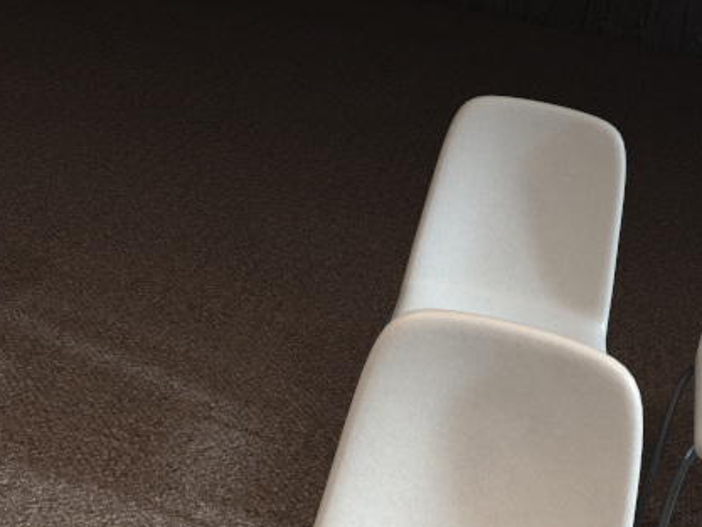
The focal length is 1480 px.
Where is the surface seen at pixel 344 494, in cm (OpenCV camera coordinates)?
(-1, 31, 210)

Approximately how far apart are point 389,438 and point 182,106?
12.1ft

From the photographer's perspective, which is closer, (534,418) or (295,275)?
(534,418)

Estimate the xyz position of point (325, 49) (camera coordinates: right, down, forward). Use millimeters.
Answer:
(-116, -993, 6818)

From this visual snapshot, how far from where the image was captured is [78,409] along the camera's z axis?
342 centimetres

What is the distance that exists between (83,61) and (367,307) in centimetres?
228

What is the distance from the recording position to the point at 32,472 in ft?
10.4

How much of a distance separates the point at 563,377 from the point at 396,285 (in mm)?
2382

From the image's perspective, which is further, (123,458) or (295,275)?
(295,275)

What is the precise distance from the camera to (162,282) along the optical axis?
4135mm

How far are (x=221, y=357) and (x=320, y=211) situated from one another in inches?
46.2

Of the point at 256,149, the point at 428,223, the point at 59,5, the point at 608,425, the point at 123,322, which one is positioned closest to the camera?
the point at 608,425

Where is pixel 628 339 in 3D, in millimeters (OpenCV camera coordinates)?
(794, 208, 4362)

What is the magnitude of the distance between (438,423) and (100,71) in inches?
160

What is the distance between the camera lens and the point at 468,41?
24.5 feet

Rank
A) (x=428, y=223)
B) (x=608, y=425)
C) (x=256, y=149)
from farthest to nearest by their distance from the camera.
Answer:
(x=256, y=149) > (x=428, y=223) > (x=608, y=425)

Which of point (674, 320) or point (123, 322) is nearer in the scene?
point (123, 322)

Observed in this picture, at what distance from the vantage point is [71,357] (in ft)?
11.9

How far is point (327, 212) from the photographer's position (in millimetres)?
4859

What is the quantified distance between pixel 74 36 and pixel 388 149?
160 centimetres

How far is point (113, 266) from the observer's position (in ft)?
13.7

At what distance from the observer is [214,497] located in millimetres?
3201

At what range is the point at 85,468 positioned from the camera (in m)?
3.21
